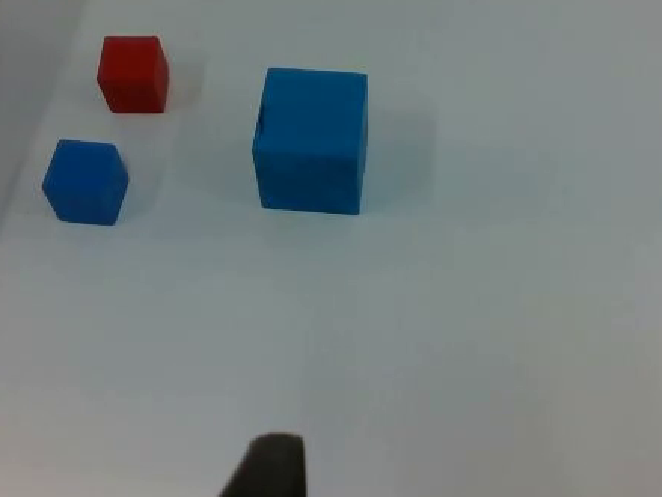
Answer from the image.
Q: distance camera the point at (17,241)
Options: 0.18 m | 0.28 m | 0.45 m | 0.70 m
A: 0.45 m
Q: how far between the point at (324,122) and the point at (504,386)
Options: 0.08 m | 0.14 m
A: 0.14 m
Q: Give me the direct distance from the point at (278,407) to the point at (17,241).
Options: 0.16 m | 0.62 m | 0.31 m | 0.08 m
A: 0.16 m
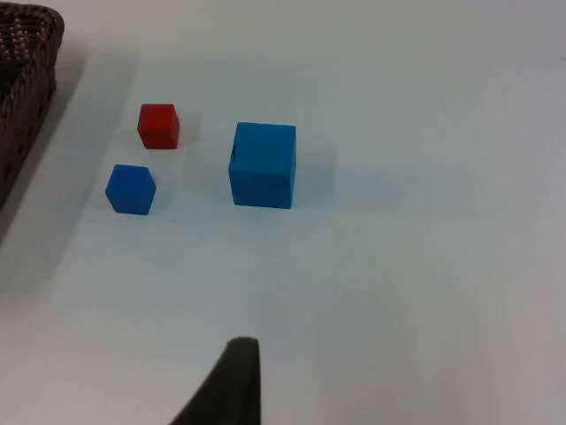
Q: distance camera the point at (534,34)
Options: 0.59 m | 0.32 m
A: 0.59 m
Q: how far between the point at (72,57) and the point at (150,69)
Options: 0.09 m | 0.04 m
A: 0.09 m
Q: Give me the direct distance from the point at (13,369) to the point at (231,299).
Options: 0.43 m | 0.26 m | 0.15 m | 0.09 m
A: 0.15 m
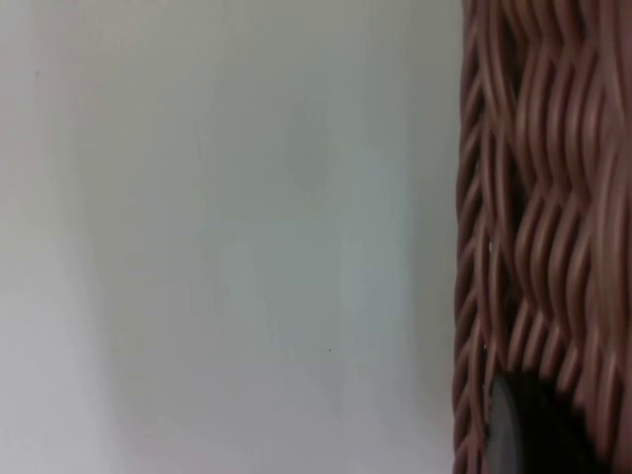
Q: distance camera the point at (38,257)
Options: 0.18 m | 0.37 m
A: 0.18 m
Q: how far between the point at (89,394) and the point at (436,352)
Options: 0.12 m | 0.20 m
A: 0.12 m
Q: Give me the direct distance from the point at (370,361) to the point at (38,257).
Options: 0.12 m | 0.08 m
A: 0.12 m
